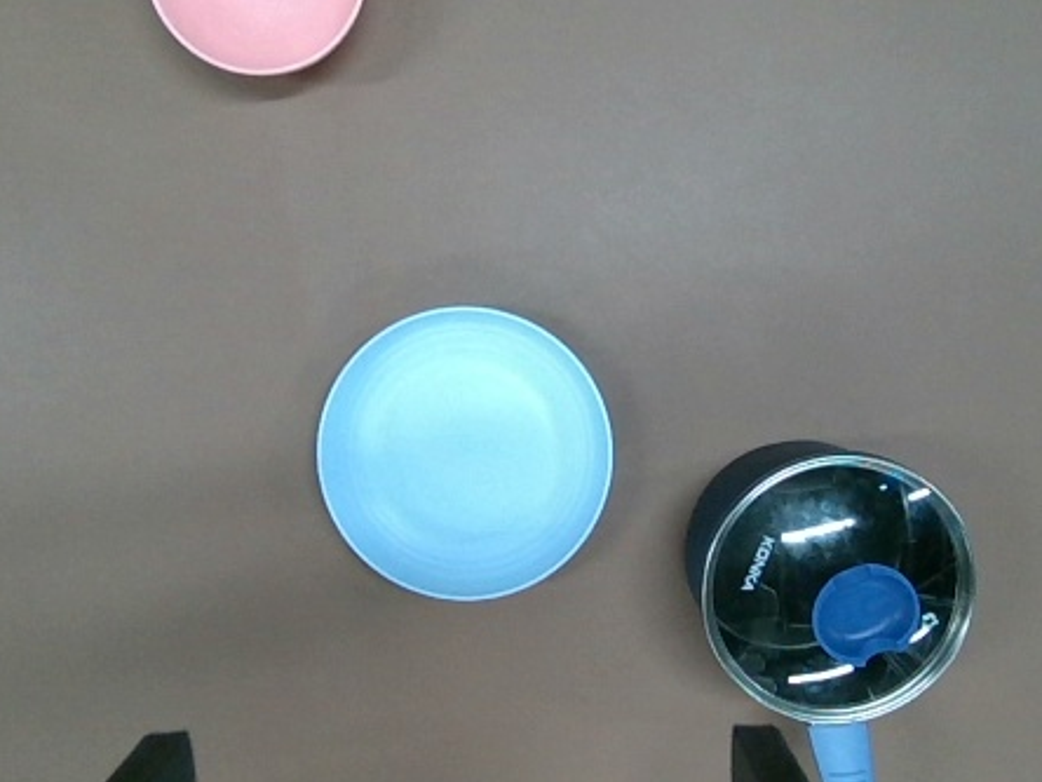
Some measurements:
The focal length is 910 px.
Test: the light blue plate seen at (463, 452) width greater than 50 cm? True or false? False
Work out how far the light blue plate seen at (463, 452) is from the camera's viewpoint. Around 63.9 cm
